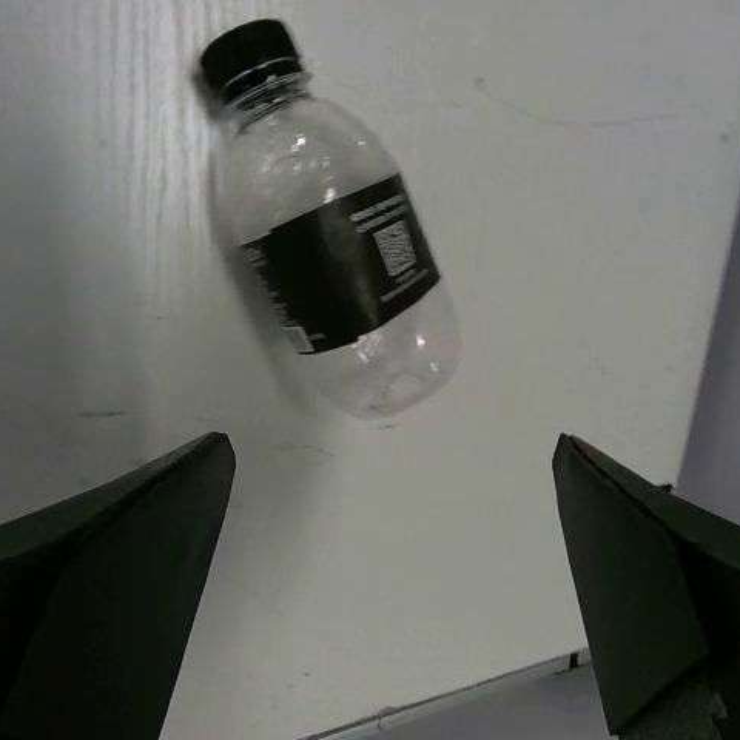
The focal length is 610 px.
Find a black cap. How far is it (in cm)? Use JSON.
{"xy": [256, 53], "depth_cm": 18.9}
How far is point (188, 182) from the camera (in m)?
0.216
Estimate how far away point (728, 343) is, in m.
0.366
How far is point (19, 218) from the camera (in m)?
0.197
